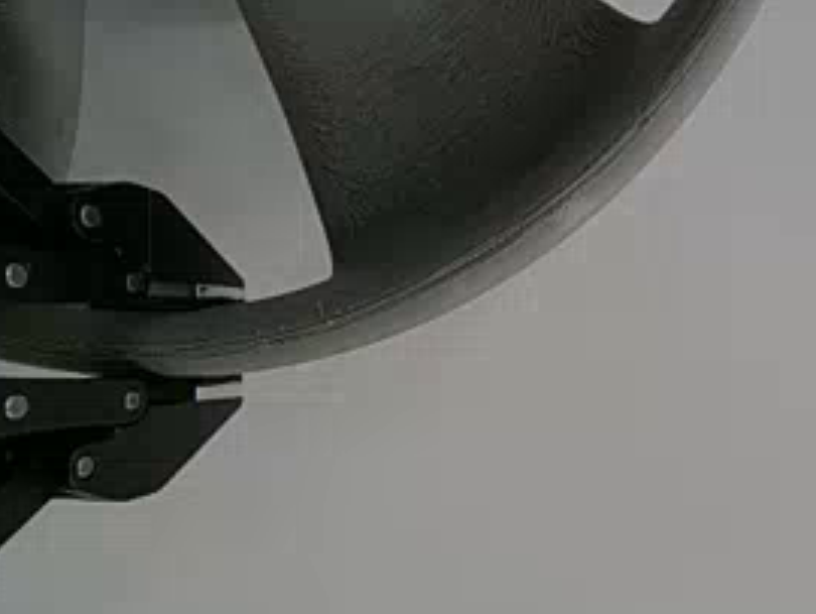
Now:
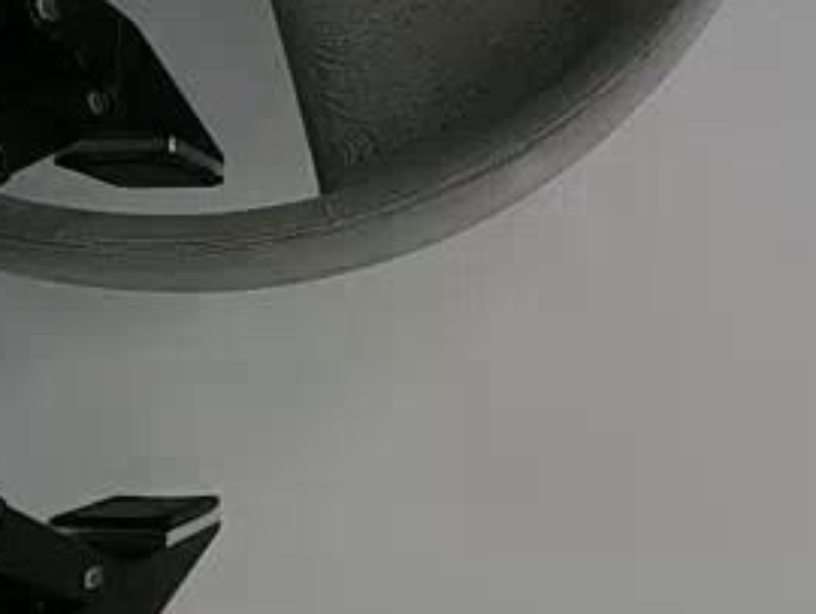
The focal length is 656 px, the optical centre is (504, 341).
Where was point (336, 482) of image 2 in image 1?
[304, 528]
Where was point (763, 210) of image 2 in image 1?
[726, 280]
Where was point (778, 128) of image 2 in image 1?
[743, 203]
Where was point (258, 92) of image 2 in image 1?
[244, 152]
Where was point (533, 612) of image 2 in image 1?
out of view
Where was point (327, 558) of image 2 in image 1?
[293, 600]
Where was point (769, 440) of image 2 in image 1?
[726, 502]
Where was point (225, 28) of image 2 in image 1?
[215, 91]
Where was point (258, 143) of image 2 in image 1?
[242, 201]
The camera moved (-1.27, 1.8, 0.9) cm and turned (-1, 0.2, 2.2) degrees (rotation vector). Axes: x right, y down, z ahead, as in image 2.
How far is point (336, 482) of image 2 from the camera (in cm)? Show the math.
Same point in image 1: (304, 528)
Lens distortion: small
Corrected for the turn = (304, 528) rotated by (1, -0.2, -2.2) degrees = (310, 523)
Parallax in y = 523 − 482 = 41 px
Pixels from centre = 523 − 341 = 182 px
Depth = (focal length × move down − pixels from centre × move ahead) ÷ parallax = (656 × 1.8 − 182 × 0.9) ÷ 41 = (1180.8 − 163.8) ÷ 41 = 1017 ÷ 41 = 24.8 cm
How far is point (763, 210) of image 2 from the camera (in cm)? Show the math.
Same point in image 1: (726, 280)
Lens distortion: small
Corrected for the turn = (726, 280) rotated by (1, -0.2, -2.2) degrees = (721, 260)
Parallax in y = 260 − 210 = 50 px
Pixels from centre = 260 − 341 = -81 px
Depth = (focal length × move down − pixels from centre × move ahead) ÷ parallax = (656 × 1.8 − (-81) × 0.9) ÷ 50 = (1180.8 − (-72.9)) ÷ 50 = 1253.7 ÷ 50 = 25.1 cm
